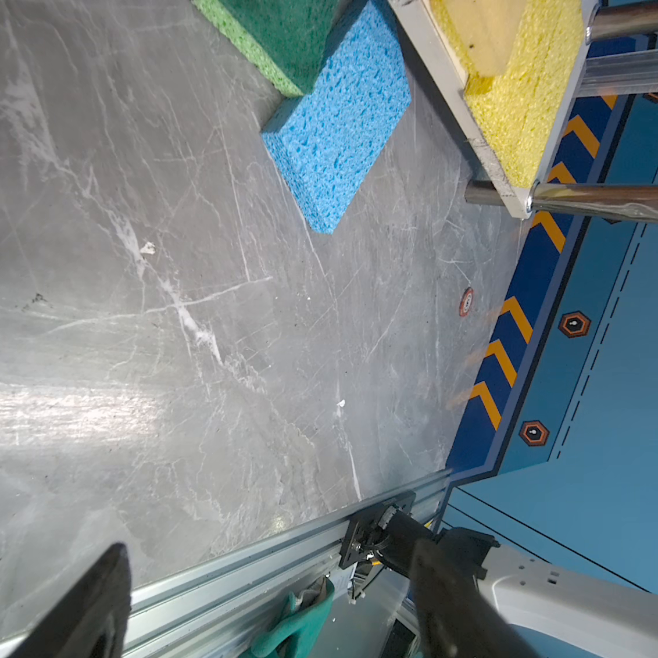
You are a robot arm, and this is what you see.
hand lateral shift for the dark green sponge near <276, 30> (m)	right 0.005
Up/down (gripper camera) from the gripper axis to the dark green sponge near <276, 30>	up
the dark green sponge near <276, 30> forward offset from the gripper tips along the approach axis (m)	0.167
